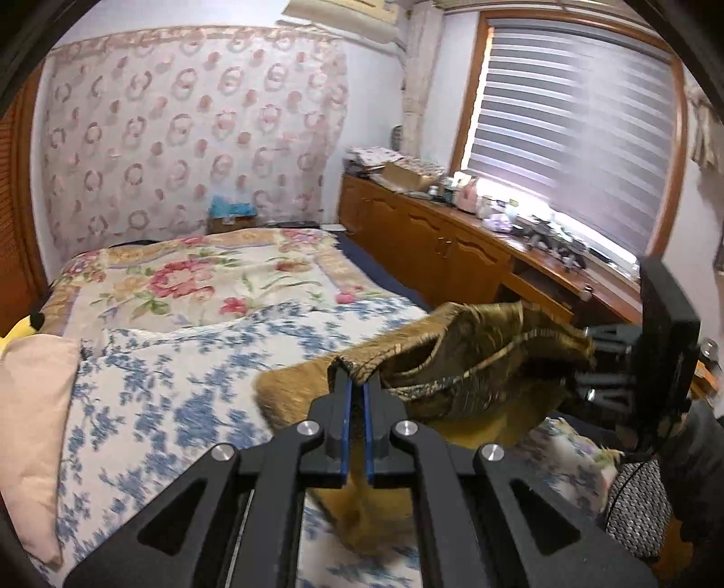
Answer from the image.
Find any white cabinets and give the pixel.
I can't find the white cabinets in this picture.
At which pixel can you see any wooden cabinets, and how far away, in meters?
column 434, row 253, 1.52 meters
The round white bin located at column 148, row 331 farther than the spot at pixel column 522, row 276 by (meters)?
I can't find the round white bin in this picture.
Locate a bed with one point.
column 150, row 385
